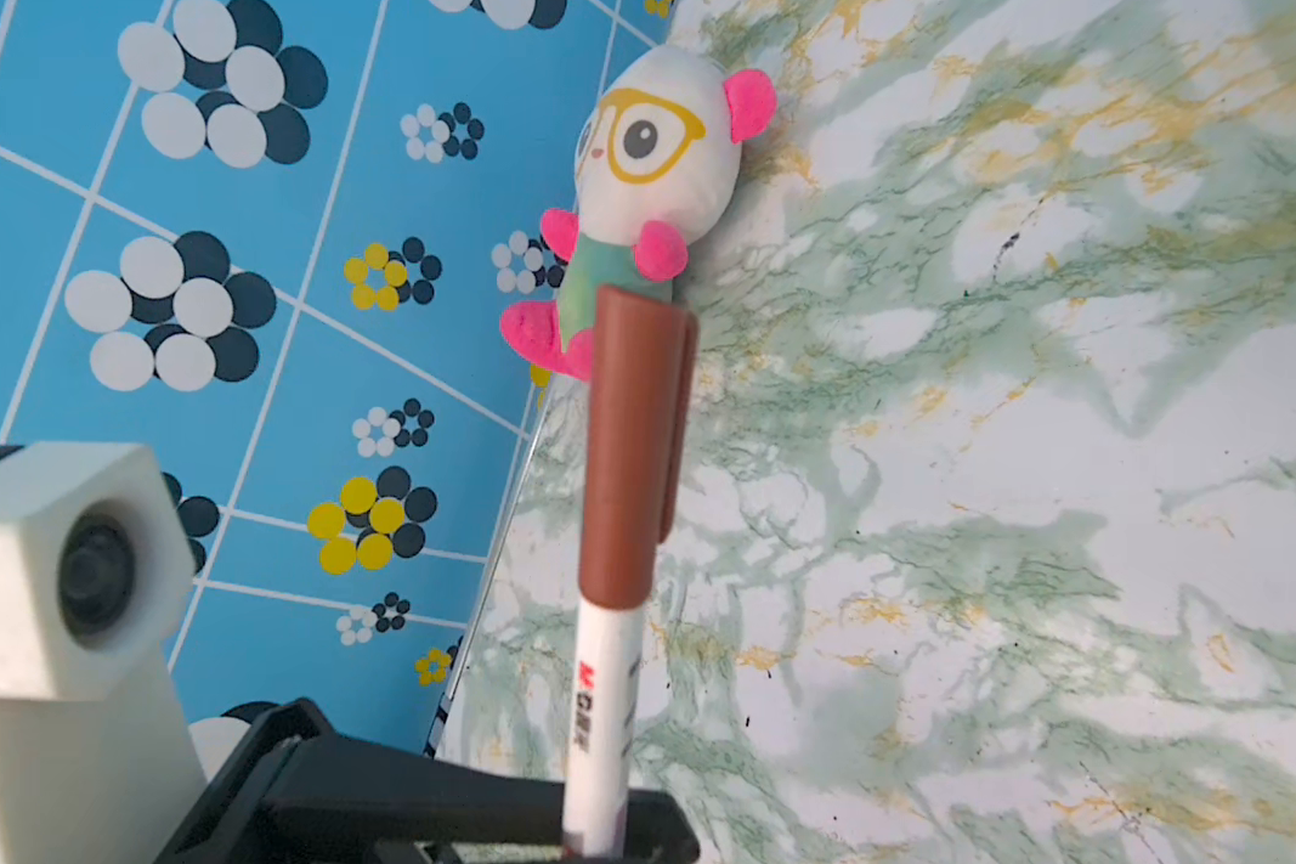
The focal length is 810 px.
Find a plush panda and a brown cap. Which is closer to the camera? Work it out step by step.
Plush panda: pixel (671, 122), depth ≈ 45.3 cm
Brown cap: pixel (646, 334), depth ≈ 10.0 cm
Comparison: 10.0 < 45.3
Closer: brown cap
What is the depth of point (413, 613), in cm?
67.6
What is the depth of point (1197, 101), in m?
0.309
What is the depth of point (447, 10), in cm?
57.7
